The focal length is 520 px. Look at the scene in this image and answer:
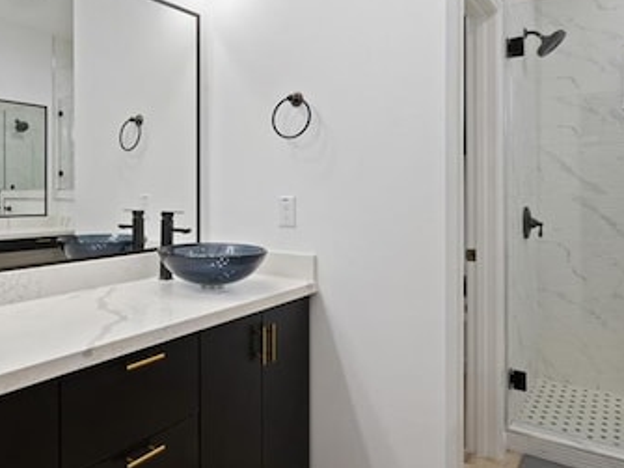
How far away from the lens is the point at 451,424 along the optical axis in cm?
199

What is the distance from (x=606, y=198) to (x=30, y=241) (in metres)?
2.91

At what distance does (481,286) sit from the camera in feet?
8.78

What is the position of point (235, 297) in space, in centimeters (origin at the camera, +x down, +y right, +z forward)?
(22, -27, 181)

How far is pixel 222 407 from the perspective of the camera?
1.68 m

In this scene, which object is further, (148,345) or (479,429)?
(479,429)

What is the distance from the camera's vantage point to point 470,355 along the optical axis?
2721mm

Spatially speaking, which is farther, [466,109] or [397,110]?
[466,109]

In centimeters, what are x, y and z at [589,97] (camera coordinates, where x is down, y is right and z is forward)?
(-74, 143, 312)

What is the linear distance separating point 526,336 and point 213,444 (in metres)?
2.09

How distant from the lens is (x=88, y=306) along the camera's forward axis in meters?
1.59

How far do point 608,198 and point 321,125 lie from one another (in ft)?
6.06

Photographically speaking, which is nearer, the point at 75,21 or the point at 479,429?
the point at 75,21

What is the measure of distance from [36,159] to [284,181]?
987 millimetres

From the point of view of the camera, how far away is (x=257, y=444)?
1.88 m

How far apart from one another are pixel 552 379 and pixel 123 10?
3.01 meters

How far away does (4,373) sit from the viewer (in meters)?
0.98

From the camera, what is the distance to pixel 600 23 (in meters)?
3.01

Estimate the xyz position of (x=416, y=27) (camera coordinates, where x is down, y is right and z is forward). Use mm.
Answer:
(-724, 346, 1881)

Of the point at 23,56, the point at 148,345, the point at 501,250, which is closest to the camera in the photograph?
the point at 148,345

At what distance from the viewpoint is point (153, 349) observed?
1395 millimetres

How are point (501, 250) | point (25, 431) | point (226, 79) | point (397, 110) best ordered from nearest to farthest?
point (25, 431) → point (397, 110) → point (226, 79) → point (501, 250)

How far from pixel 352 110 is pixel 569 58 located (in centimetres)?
168
